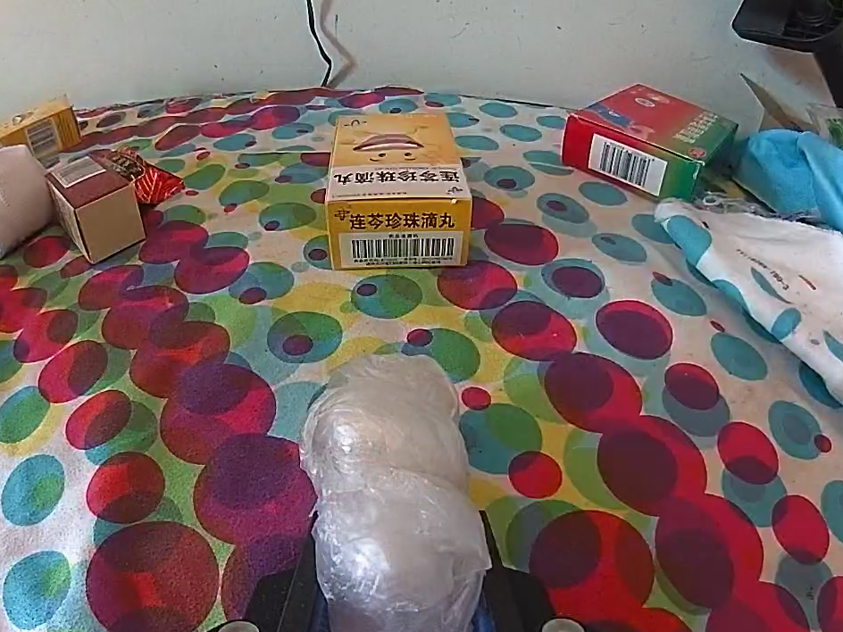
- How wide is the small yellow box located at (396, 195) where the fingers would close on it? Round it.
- That'd be about 5 centimeters.
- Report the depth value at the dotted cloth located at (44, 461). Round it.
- About 14 centimeters from the camera.
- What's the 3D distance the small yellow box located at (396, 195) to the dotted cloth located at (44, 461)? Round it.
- Approximately 14 centimeters.
